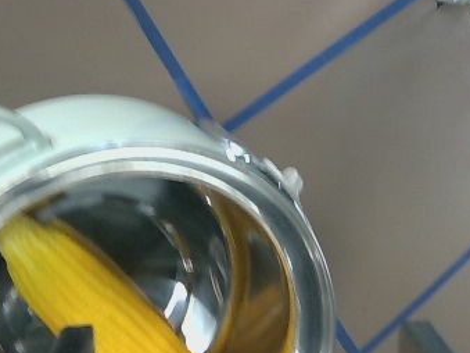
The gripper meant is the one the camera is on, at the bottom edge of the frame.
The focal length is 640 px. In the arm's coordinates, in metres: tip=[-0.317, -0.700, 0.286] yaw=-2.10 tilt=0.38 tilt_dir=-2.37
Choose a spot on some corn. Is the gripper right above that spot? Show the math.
Corn: at (68, 282)
Going straight down, the gripper lands at: (104, 184)
Offset right in the image ≈ -0.011 m
Offset up in the image ≈ -0.068 m
Image right, in the arm's axes = (cos(yaw), sin(yaw)) = (cos(-2.10), sin(-2.10)) = (-0.505, -0.863)
Image up, in the arm's axes = (-sin(yaw), cos(yaw)) = (0.863, -0.505)
Move = offset right · image right + offset up · image up = -0.011 · (-0.505, -0.863) + (-0.068) · (0.863, -0.505) = (-0.053, 0.044) m
Goal = tip + move = (-0.317, -0.700) + (-0.053, 0.044) = (-0.370, -0.656) m
Distance to move = √((-0.053)² + 0.044²) = 0.069 m
Lined up (within 0.02 m)? 0.069 ≥ 0.02, so no
